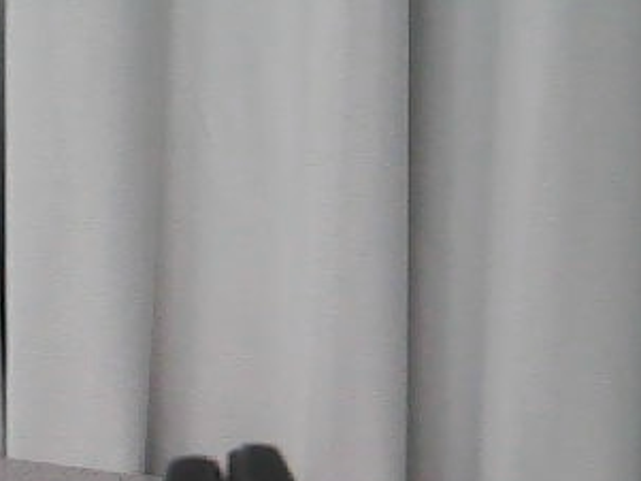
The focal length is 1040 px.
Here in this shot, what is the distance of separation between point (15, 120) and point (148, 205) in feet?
0.325

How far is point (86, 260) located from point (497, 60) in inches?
11.00

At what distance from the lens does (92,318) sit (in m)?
0.659

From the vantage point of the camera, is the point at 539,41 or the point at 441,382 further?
the point at 441,382

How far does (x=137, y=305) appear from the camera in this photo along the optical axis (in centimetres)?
66.6

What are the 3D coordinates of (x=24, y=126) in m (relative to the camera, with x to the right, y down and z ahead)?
(-0.186, -0.072, 0.644)

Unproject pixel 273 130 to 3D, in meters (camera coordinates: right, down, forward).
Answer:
(-0.029, -0.069, 0.652)

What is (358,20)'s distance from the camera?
611 millimetres

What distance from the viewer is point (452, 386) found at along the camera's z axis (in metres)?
0.655

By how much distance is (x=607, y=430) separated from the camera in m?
0.634

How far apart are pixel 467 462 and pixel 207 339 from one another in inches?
7.16

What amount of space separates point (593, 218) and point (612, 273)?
0.114 feet

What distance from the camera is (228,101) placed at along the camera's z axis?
66.1cm

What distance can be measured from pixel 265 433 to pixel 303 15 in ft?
0.871

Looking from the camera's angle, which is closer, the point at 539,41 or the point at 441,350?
the point at 539,41

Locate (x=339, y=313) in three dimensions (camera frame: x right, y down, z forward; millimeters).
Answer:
(11, 45, 637)

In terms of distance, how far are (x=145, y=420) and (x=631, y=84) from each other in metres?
0.365

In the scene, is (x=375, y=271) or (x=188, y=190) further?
(x=188, y=190)

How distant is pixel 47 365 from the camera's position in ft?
2.189

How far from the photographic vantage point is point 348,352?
641 millimetres

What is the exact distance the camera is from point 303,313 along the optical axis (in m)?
0.651
